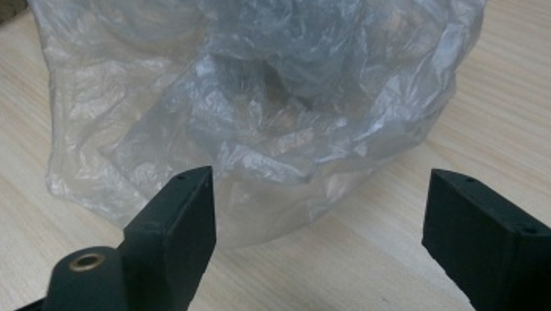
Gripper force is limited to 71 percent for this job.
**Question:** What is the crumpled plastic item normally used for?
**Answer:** Holding or carrying things

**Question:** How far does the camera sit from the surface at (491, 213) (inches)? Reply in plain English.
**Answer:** 2.8 inches.

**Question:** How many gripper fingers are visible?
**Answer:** Two

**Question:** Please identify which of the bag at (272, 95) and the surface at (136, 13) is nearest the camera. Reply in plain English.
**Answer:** the bag at (272, 95)

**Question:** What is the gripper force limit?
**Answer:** 71 percent

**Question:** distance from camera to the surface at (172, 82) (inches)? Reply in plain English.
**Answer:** Depth: 7.9 inches.

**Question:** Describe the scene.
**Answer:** A crumpled, translucent grayish plastic bag lies on a light wood-grain surface. Two dark gripper fingers reach in from the bottom of the view, one on the left and one on the right.

